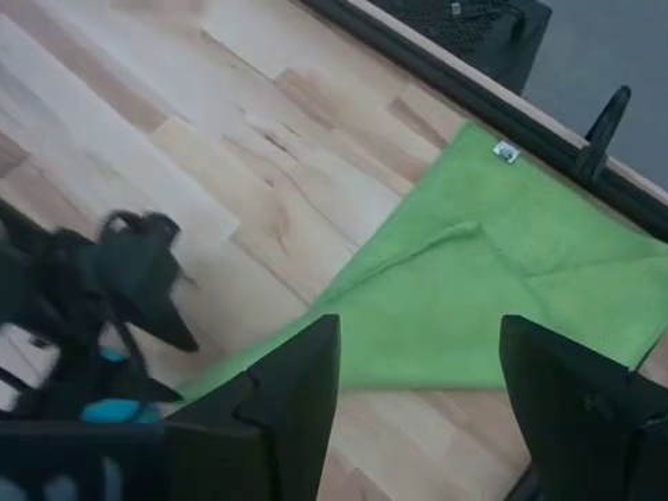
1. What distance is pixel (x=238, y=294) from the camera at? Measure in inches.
The depth is 16.4 in.
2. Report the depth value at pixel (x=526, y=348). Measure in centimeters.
The depth is 8.6 cm.
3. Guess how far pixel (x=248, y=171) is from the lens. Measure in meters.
Somewhere near 0.455 m.
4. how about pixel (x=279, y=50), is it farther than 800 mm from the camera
Nope
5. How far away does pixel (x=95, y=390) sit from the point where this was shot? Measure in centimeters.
It's roughly 29.3 cm from the lens.
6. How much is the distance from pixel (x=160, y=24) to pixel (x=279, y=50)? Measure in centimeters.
About 14.8 cm, straight-line.
